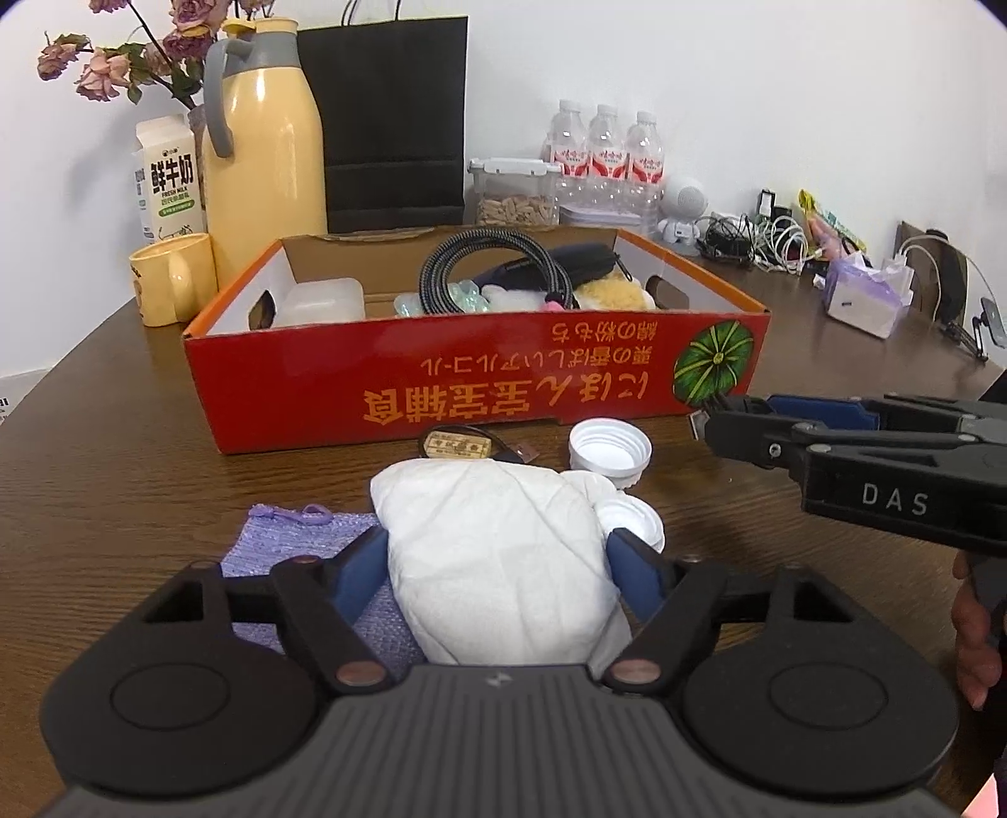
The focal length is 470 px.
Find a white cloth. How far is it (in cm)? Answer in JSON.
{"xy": [498, 569], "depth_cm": 13.7}
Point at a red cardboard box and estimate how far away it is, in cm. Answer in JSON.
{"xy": [386, 376], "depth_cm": 22.0}
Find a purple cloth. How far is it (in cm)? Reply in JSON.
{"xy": [274, 535], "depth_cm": 17.3}
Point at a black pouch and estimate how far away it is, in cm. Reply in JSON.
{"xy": [386, 84], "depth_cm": 46.5}
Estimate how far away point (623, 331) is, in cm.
23.3
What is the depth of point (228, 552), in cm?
17.5
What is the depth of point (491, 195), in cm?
55.6
